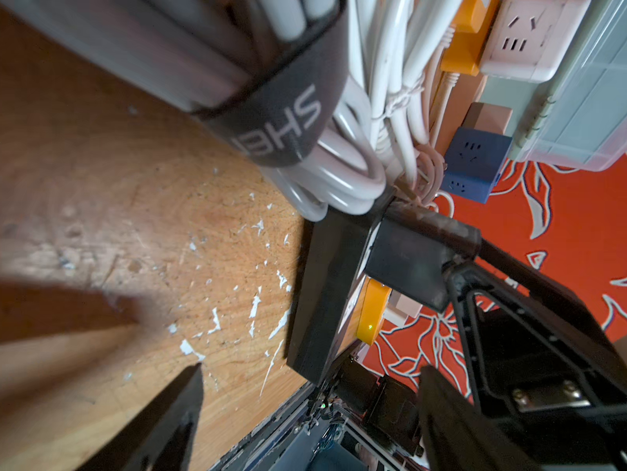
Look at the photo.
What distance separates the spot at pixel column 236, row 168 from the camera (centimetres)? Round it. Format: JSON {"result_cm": 10}
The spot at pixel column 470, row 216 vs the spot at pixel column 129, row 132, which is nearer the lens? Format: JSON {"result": "spot at pixel column 129, row 132"}
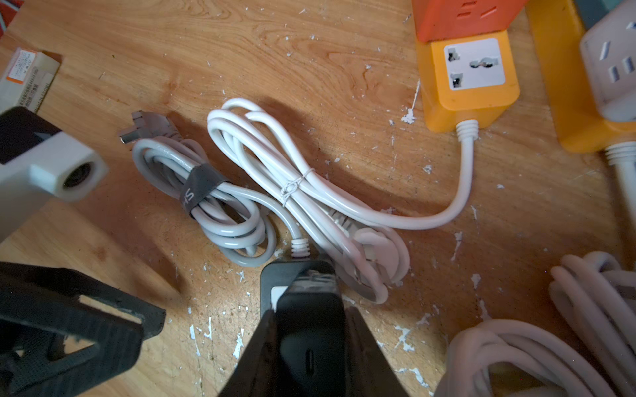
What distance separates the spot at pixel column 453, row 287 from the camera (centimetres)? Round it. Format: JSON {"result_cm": 16}
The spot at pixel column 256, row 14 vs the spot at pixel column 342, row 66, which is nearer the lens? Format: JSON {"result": "spot at pixel column 342, row 66"}
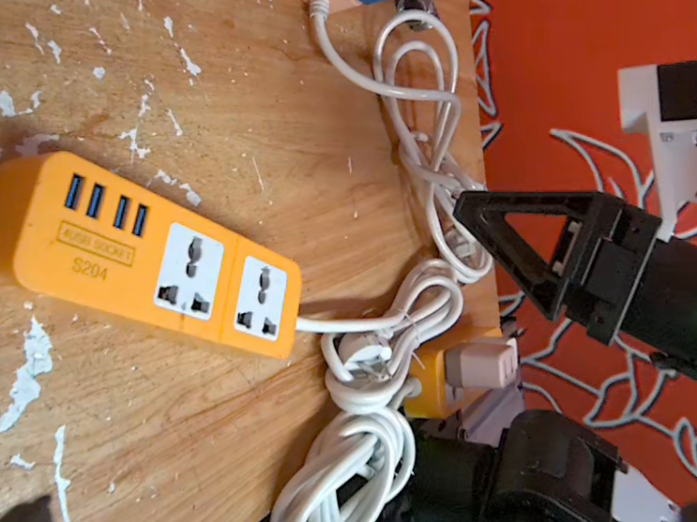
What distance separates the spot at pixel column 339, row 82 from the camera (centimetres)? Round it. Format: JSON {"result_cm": 44}
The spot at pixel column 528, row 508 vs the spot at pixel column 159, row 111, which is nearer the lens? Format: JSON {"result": "spot at pixel column 159, row 111"}
